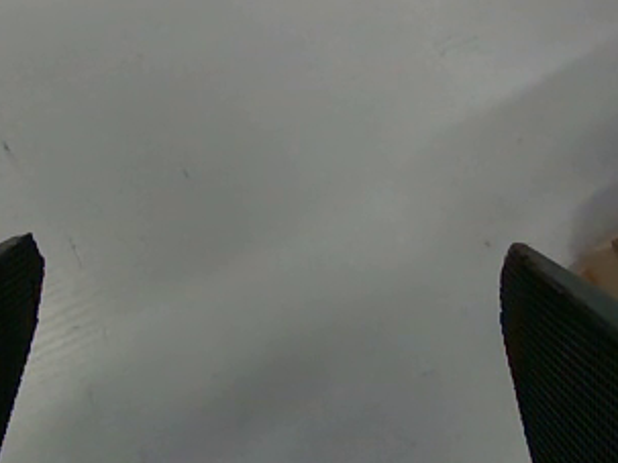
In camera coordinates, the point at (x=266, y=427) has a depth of 39cm.
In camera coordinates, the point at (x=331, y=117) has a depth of 42cm.
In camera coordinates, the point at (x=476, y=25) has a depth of 45cm.
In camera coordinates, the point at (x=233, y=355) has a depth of 39cm.
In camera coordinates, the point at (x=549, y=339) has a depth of 12cm.
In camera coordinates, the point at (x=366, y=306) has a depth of 41cm.
